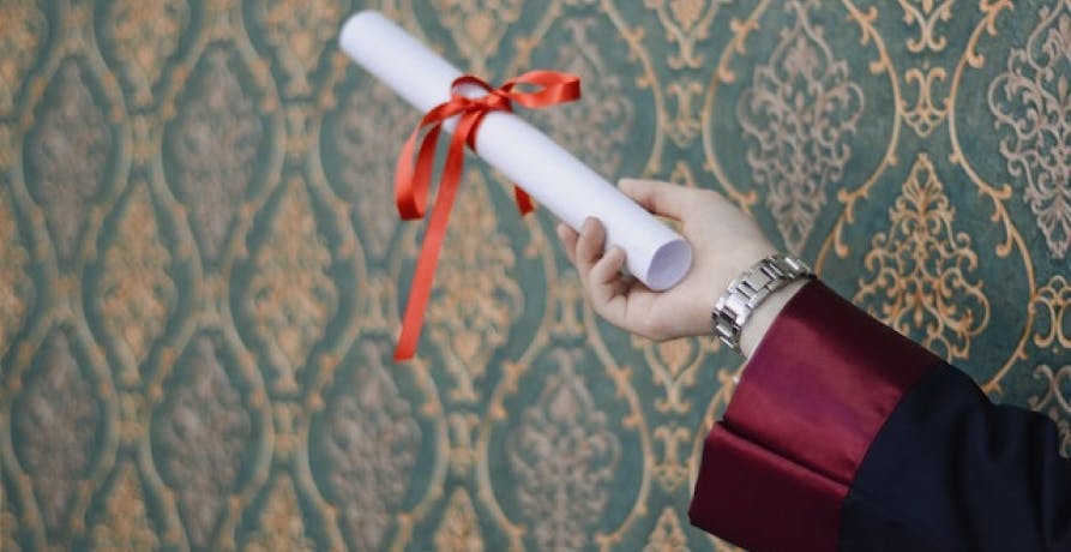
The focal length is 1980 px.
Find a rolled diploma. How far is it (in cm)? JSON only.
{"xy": [522, 151], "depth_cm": 101.4}
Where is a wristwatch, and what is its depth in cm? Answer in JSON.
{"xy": [753, 294], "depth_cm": 96.4}
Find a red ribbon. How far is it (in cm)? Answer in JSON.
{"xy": [452, 172], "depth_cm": 106.0}
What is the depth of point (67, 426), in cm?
143.4
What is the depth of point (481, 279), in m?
1.31
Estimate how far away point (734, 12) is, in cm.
123.7
